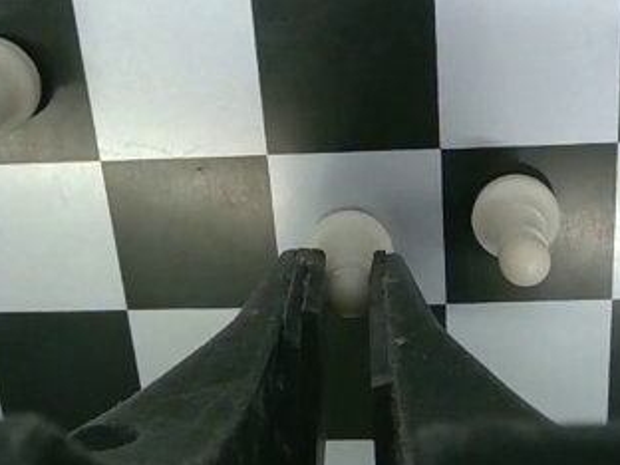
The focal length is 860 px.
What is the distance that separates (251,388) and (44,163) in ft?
0.306

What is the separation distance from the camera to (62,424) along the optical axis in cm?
19.1

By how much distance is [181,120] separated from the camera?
15.9 cm

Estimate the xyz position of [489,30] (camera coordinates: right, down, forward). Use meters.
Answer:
(0.031, -0.035, 0.144)

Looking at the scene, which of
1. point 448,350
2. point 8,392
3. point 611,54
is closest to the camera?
point 448,350

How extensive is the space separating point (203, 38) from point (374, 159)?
37mm

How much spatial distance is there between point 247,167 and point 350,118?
2.2 centimetres

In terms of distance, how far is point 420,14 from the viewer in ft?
0.474

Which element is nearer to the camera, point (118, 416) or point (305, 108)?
point (118, 416)

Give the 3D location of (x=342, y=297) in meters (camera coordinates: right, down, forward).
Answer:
(0.006, 0.011, 0.155)

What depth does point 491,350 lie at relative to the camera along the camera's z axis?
0.170 m

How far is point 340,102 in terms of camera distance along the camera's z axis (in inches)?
6.02

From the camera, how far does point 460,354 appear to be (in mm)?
97

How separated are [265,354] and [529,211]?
2.73 inches

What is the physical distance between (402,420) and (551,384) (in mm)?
102

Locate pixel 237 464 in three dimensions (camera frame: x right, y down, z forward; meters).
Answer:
(-0.005, 0.017, 0.067)

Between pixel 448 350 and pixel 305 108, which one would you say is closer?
pixel 448 350

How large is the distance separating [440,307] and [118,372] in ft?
0.223

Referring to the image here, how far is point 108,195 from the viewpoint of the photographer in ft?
0.548

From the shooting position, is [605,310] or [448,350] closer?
[448,350]

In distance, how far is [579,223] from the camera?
156 mm

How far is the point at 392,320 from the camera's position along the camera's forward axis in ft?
0.356

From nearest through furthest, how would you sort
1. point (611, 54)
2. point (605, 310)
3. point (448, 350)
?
point (448, 350), point (611, 54), point (605, 310)
